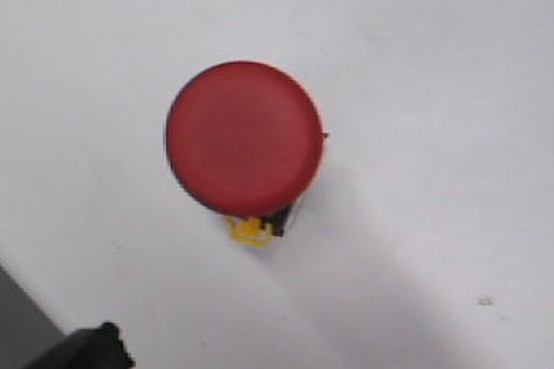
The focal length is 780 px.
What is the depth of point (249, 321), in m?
0.256
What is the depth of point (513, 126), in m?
0.265
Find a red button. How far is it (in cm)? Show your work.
Pixel: (246, 134)
Endpoints: (166, 138), (323, 138)
Apparent size = 323 − 166 = 157 px
True size ≈ 3.7 cm
Distance = focal length × true size ÷ apparent size = 780 × 3.7 ÷ 157 = 18.4 cm
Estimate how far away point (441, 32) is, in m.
0.268
